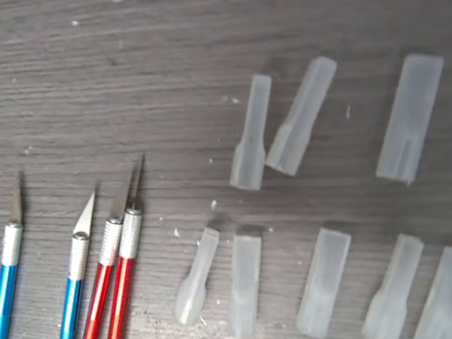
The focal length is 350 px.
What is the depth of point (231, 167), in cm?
15.1
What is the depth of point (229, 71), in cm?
14.4
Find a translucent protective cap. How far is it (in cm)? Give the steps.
Location: (334, 241)
Endpoints: (309, 335), (336, 231)
Span in the image = √((336 − 309)² + (335 − 231)²) = 107 px
Real span ≈ 4.2 cm
Depth = focal length × real span ÷ span in the image = 350 × 4.2 ÷ 107 = 13.7 cm
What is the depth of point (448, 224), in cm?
13.3
